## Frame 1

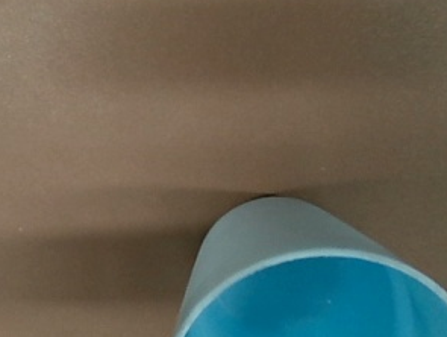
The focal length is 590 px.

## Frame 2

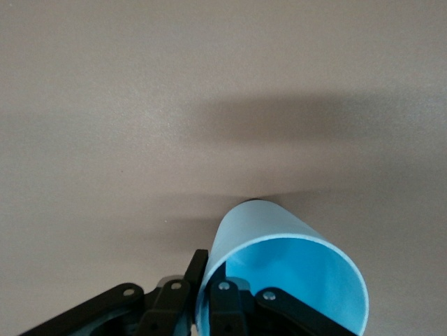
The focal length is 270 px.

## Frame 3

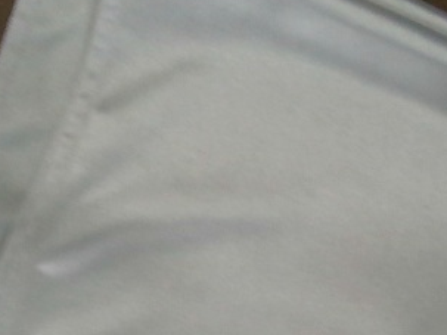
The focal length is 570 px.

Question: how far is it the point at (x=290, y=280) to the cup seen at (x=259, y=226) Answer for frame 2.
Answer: I get 3 inches.

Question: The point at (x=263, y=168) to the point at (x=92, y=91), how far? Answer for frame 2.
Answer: Approximately 5 inches.

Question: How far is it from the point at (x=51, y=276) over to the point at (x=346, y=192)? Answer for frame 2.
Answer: Looks like 10 inches.

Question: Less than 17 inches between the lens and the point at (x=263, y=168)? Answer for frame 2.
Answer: yes

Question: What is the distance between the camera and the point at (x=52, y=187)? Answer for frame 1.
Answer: The depth is 9 inches.

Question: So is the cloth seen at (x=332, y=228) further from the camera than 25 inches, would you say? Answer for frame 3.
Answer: no

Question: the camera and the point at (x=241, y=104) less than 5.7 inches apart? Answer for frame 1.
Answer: no

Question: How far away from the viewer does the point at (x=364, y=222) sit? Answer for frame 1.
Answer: That's 9 inches.

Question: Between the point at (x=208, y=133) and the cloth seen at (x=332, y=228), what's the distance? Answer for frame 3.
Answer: approx 3 inches

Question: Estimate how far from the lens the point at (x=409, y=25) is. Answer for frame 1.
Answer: About 8 inches.

